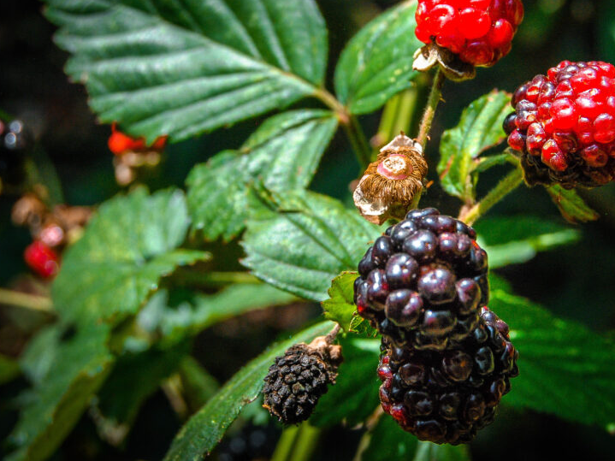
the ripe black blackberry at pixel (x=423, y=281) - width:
17 mm.
